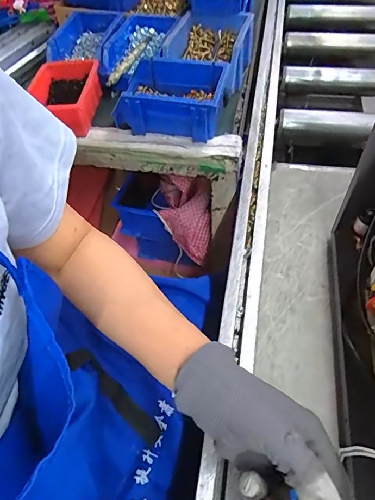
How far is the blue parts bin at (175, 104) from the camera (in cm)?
59.2
